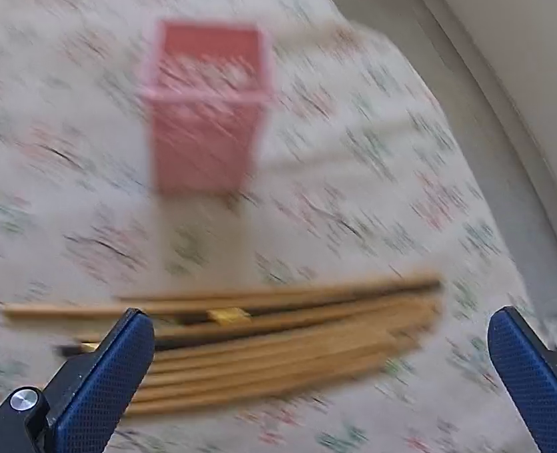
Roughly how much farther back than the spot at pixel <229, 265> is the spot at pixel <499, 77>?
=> 51.6 cm
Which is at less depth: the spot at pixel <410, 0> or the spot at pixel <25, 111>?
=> the spot at pixel <25, 111>
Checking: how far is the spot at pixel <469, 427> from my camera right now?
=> 25.6 cm
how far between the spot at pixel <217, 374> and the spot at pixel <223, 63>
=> 19.9 cm
